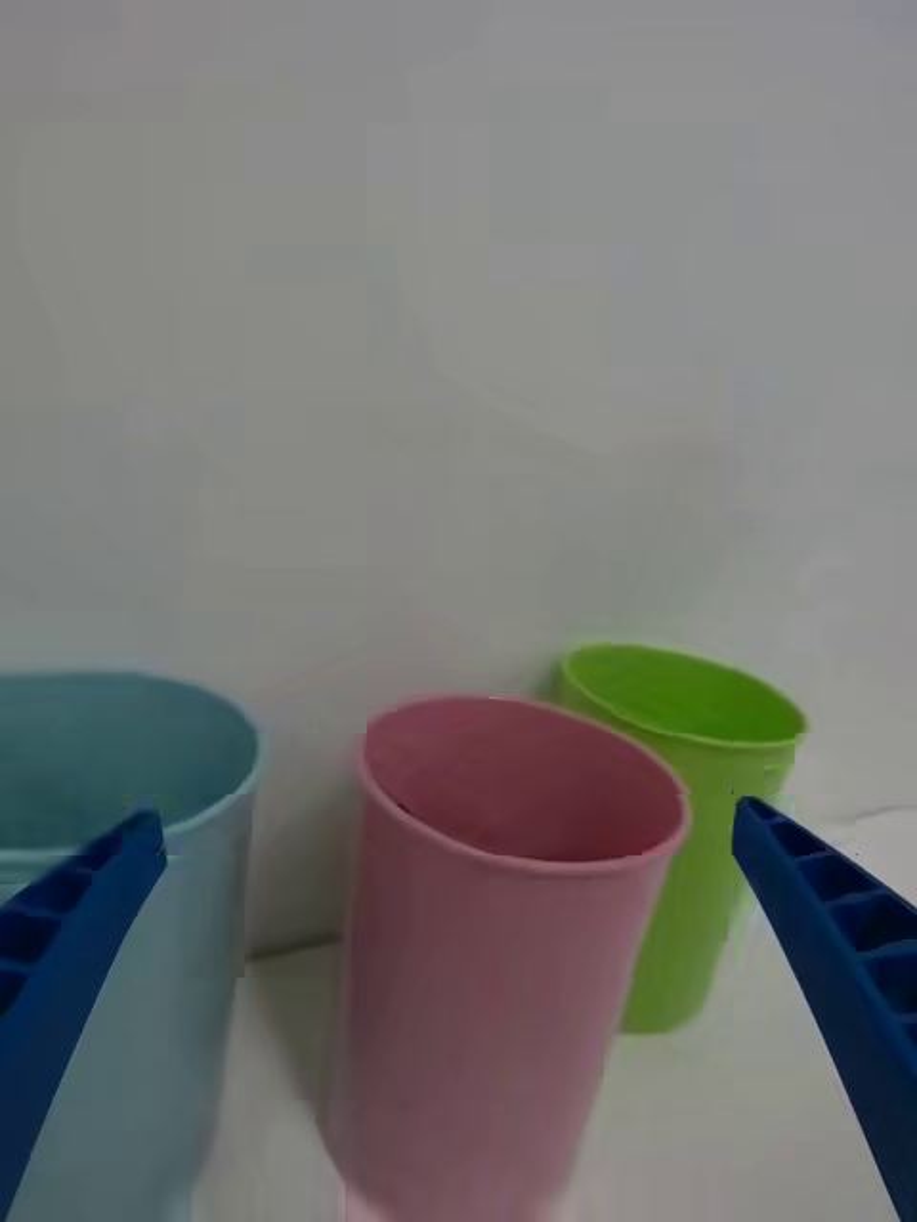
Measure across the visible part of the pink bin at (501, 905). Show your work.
Real span ~ 13.1 cm
Edge pixels: (347, 950), (628, 977)
Span in pixels = sqrt((628 - 347)**2 + (977 - 950)**2) = 282 px
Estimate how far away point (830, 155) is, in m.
0.508
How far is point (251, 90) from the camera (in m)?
0.352
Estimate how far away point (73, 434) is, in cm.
36.5
